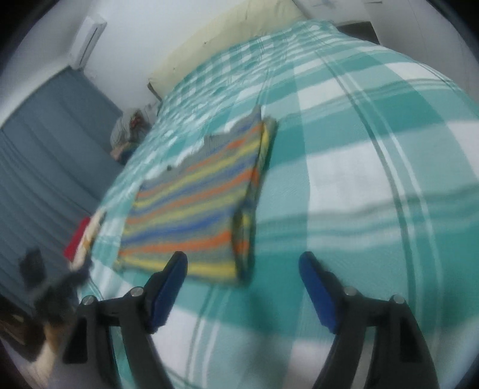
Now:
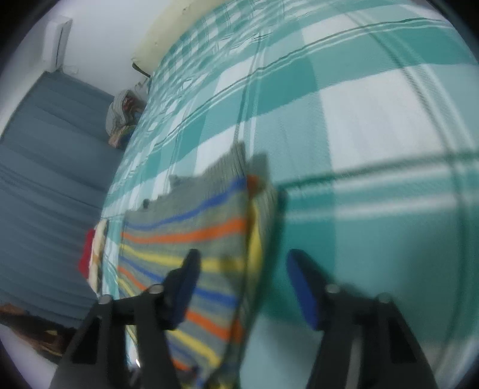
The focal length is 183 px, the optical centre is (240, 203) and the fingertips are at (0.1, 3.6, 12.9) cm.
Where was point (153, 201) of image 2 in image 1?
[177, 165]
